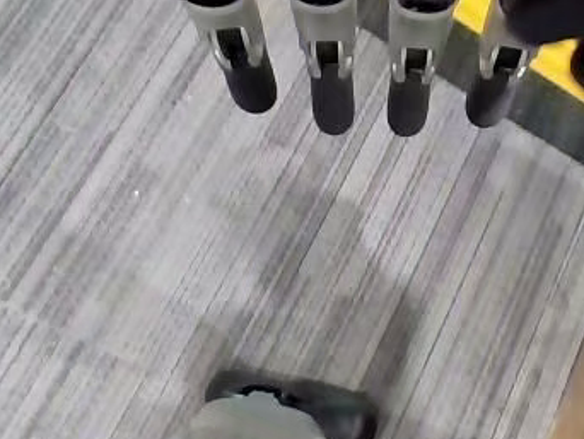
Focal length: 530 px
Operator: Estimate the real-world distance between the surface at (195, 354) and the surface at (422, 390).
Robot: 24.5 centimetres
Operator: At what distance from the camera does the surface at (560, 279) appear?
Robot: 59.7 centimetres
Operator: What's the camera depth reading for the surface at (26, 113)?
Robot: 56.9 centimetres
Operator: At what distance from the camera does the surface at (216, 392) appear?
Robot: 54.2 centimetres
